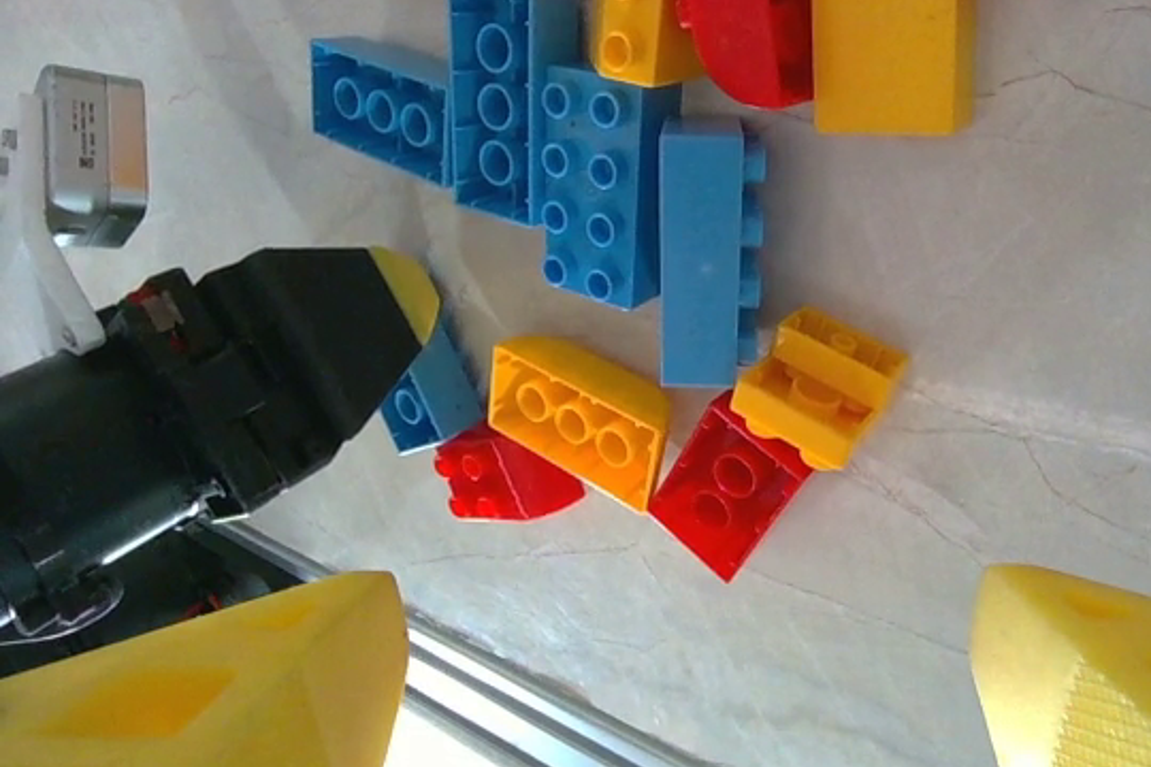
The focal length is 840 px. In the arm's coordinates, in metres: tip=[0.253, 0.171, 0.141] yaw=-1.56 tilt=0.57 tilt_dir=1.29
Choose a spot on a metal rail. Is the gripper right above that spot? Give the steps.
Metal rail: at (555, 729)
Spot straight below the gripper: (973, 301)
Offset right in the image ≈ -0.153 m
Offset up in the image ≈ -0.218 m
Image right, in the arm's axes = (cos(yaw), sin(yaw)) = (cos(-1.56), sin(-1.56)) = (0.011, -1.000)
Image up, in the arm's axes = (-sin(yaw), cos(yaw)) = (1.000, 0.011)
Move = offset right · image right + offset up · image up = -0.153 · (0.011, -1.000) + (-0.218) · (1.000, 0.011) = (-0.220, 0.151) m
Target = tip + move = (0.253, 0.171) + (-0.220, 0.151) = (0.033, 0.322) m
Length of the move = √((-0.220)² + 0.151²) = 0.267 m
Lined up (within 0.02 m)? 0.267 ≥ 0.02, so no
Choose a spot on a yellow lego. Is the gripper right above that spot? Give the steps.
Yellow lego: at (576, 418)
Spot straight below the gripper: (973, 301)
Offset right in the image ≈ -0.113 m
Offset up in the image ≈ -0.054 m
Image right, in the arm's axes = (cos(yaw), sin(yaw)) = (cos(-1.56), sin(-1.56)) = (0.011, -1.000)
Image up, in the arm's axes = (-sin(yaw), cos(yaw)) = (1.000, 0.011)
Move = offset right · image right + offset up · image up = -0.113 · (0.011, -1.000) + (-0.054) · (1.000, 0.011) = (-0.055, 0.112) m
Target = tip + move = (0.253, 0.171) + (-0.055, 0.112) = (0.198, 0.283) m
Length of the move = √((-0.055)² + 0.112²) = 0.125 m
Lined up (within 0.02 m)? 0.125 ≥ 0.02, so no
